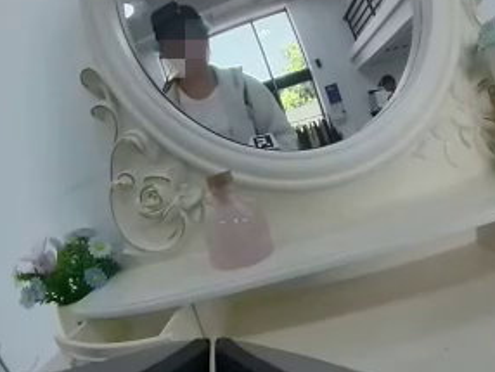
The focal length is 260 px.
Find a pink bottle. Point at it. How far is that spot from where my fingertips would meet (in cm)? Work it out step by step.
Where the fingertips would meet: at (201, 338), depth ≈ 10.7 cm
Pink bottle: at (236, 224), depth ≈ 28.0 cm
Ahead = object depth - fingertip depth = 28.0 - 10.7 = 17.3 cm
Right of the fingertips ≈ 2.7 cm
Down from the fingertips ≈ -4.4 cm
Straight-line distance = sqrt(ahead^2 + right^2 + down^2) = sqrt(17.3^2 + 2.7^2 + (-4.4)^2) = 18.1 cm
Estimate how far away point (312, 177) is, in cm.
31.5
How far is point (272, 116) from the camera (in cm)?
33.6
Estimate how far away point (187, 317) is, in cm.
27.0
